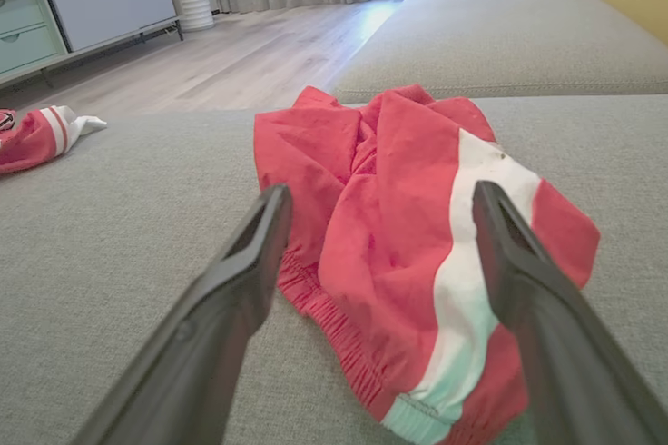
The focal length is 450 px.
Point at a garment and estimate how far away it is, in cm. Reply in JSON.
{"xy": [380, 164], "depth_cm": 23.1}
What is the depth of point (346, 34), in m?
2.692
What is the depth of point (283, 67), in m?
2.177
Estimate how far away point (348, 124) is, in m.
0.288
